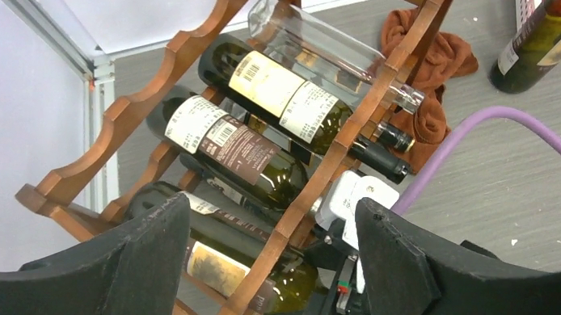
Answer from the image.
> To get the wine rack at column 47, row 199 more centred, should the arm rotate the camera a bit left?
yes
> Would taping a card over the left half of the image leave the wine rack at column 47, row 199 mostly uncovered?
no
